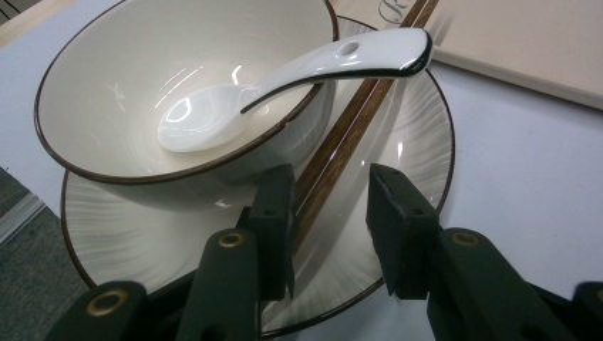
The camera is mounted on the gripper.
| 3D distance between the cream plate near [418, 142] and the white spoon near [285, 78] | 78 millimetres |
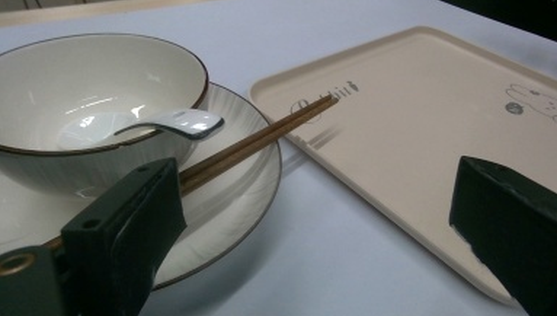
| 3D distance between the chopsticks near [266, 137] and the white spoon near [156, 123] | 83 millimetres |
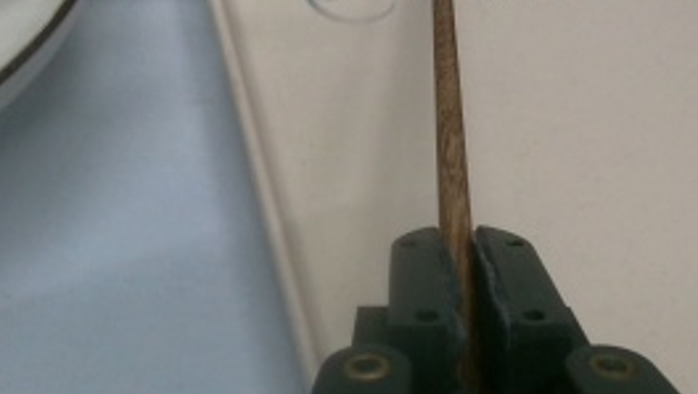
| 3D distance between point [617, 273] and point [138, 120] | 132 millimetres |
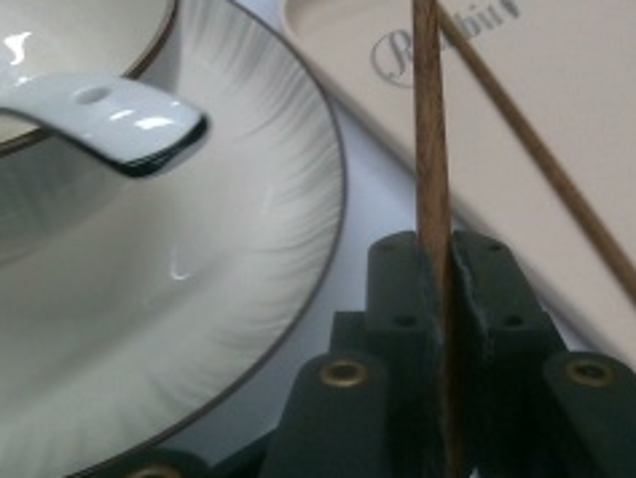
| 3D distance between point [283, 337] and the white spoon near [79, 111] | 67 millimetres |
